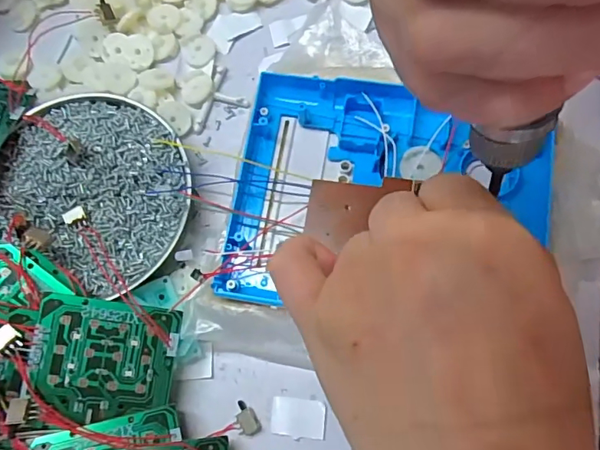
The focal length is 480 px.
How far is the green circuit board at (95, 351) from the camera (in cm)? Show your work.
Edge pixels: (27, 359), (174, 359)
True size ≈ 7.7 cm
Apparent size = 174 − 27 = 147 px
Depth = focal length × true size / apparent size = 480 × 7.7 / 147 = 25.1 cm
